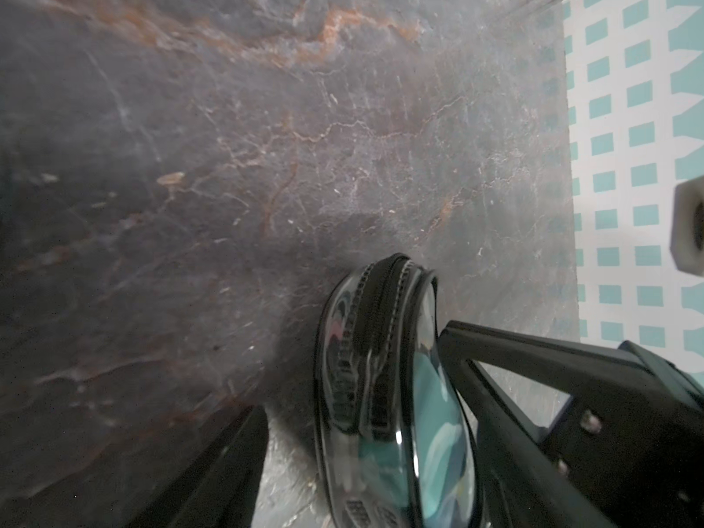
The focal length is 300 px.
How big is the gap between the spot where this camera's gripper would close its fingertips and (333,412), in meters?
0.012

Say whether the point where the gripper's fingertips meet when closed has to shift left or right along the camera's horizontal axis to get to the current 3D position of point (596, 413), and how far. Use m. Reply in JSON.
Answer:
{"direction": "right", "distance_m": 0.081}

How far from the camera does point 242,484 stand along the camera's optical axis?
0.086 m

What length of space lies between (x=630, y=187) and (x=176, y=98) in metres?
0.629

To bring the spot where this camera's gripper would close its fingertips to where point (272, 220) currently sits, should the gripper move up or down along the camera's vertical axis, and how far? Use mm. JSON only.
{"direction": "up", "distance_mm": 63}

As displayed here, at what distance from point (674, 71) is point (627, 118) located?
74mm

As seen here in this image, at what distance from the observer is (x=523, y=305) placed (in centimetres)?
28.8

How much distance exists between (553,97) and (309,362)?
0.490 m

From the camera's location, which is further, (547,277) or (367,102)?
(547,277)

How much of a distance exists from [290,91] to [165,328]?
0.289 feet

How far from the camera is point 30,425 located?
2.70 inches

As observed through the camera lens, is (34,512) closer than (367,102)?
Yes

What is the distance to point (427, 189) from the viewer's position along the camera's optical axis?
0.176 metres

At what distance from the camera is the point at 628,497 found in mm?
92

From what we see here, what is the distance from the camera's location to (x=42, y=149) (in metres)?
0.070

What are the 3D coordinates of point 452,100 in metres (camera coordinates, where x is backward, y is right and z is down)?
(-0.199, 0.071, -0.107)

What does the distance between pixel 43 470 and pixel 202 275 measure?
0.165 ft

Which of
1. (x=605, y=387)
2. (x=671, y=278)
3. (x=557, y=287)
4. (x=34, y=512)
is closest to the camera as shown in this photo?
(x=34, y=512)

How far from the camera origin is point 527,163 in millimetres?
310

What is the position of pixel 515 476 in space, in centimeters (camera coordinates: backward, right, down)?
(-7.2, 4.0, 4.9)

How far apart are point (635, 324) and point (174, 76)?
0.652 m

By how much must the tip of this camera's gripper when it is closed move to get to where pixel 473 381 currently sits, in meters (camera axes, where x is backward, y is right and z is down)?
(-0.040, 0.052, 0.003)

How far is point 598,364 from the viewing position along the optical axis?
11.2cm

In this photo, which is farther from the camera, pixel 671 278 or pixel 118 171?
pixel 671 278

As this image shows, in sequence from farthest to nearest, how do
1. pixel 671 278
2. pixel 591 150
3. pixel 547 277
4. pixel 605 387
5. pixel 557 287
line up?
pixel 591 150 > pixel 671 278 > pixel 557 287 > pixel 547 277 > pixel 605 387

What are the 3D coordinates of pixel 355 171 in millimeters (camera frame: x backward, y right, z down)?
(-135, 2, -40)

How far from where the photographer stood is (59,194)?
0.235ft
